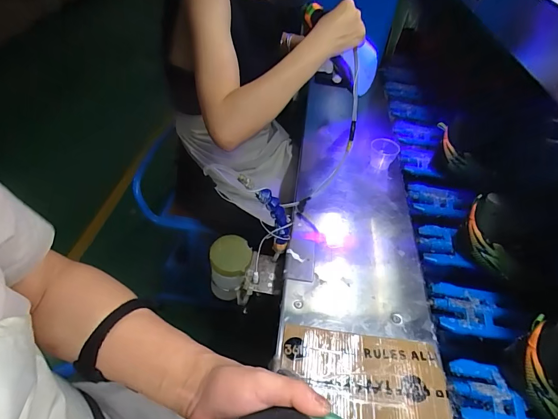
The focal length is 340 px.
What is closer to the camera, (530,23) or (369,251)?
(369,251)

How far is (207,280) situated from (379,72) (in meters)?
0.950

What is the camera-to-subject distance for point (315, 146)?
99.3cm

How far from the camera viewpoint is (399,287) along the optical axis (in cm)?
58.3

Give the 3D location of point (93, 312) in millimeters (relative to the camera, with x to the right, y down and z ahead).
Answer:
(-195, 108, 356)

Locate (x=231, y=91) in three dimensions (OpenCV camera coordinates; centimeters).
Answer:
(-8.1, -20.1, 59.3)

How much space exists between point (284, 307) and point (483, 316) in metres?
0.353

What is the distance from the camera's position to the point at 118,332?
342mm

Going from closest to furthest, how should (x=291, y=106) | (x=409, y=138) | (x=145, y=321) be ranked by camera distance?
(x=145, y=321), (x=409, y=138), (x=291, y=106)

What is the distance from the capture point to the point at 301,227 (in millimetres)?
674

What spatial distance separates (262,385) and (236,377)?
0.025 metres

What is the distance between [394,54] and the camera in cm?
129.1

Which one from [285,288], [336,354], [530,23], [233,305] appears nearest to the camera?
[336,354]

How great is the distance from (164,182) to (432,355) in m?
0.988

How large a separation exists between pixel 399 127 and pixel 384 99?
339mm

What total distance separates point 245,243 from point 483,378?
0.431 meters

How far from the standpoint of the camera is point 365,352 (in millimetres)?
490

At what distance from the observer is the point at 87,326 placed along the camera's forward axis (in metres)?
0.352

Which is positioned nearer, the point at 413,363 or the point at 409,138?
the point at 413,363

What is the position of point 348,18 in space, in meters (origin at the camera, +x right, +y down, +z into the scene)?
(0.115, -0.314, 0.577)

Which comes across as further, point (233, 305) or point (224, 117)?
point (233, 305)

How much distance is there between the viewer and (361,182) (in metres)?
0.784

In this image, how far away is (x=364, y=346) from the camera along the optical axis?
0.496 m
